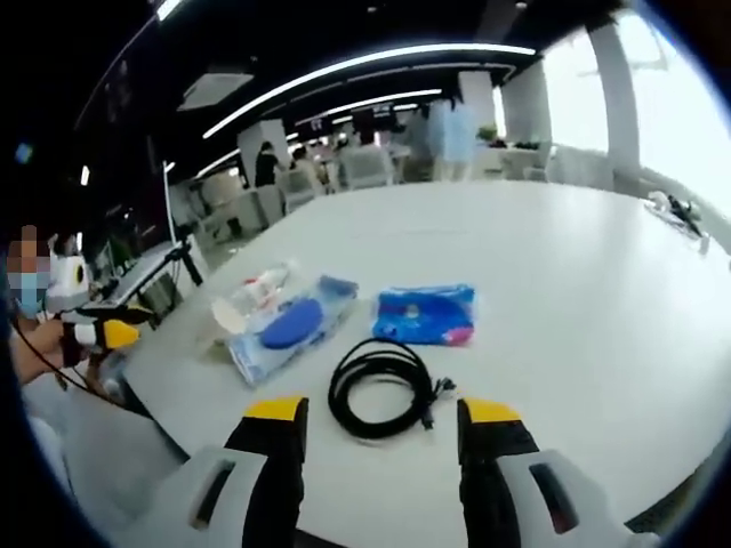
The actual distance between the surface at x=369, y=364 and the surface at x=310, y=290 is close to 205 millimetres.
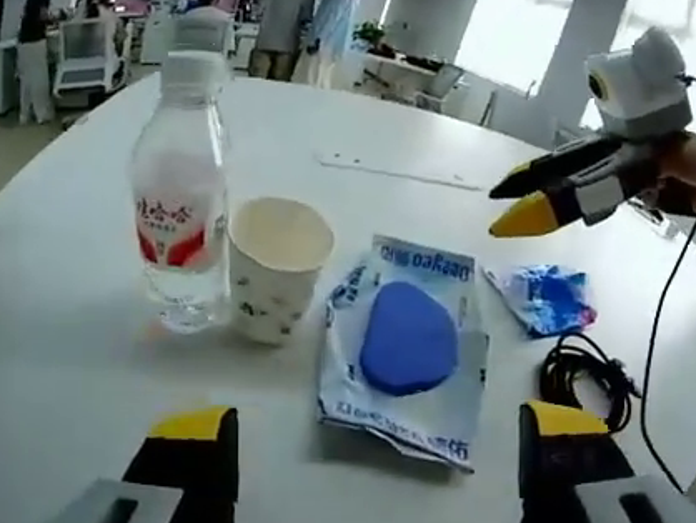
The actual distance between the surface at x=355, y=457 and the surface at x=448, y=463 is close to 56 millimetres.
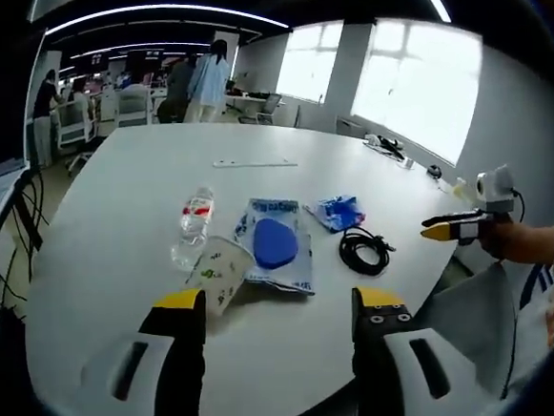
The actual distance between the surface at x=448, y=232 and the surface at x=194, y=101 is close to 2576 millimetres.
